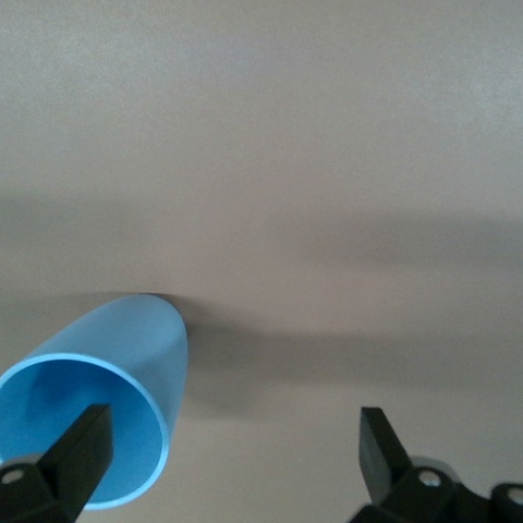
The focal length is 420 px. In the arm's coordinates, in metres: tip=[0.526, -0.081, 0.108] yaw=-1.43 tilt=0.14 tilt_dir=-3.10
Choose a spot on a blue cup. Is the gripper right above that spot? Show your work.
Blue cup: at (120, 356)
Going straight down, the gripper lands at: (251, 311)
Offset right in the image ≈ -0.052 m
Offset up in the image ≈ 0.016 m, after correcting for the viewing angle (in raw pixels, the point is below the landing spot)
Image right, in the arm's axes = (cos(yaw), sin(yaw)) = (cos(-1.43), sin(-1.43)) = (0.140, -0.990)
Image up, in the arm's axes = (-sin(yaw), cos(yaw)) = (0.990, 0.140)
Move = offset right × image right + offset up × image up = -0.052 × (0.140, -0.990) + 0.016 × (0.990, 0.140) = (0.009, 0.054) m
New position = tip + move = (0.526, -0.081) + (0.009, 0.054) = (0.535, -0.027) m
Distance to move = √(0.009² + 0.054²) = 0.055 m
Lined up (within 0.02 m)? 0.055 ≥ 0.02, so no
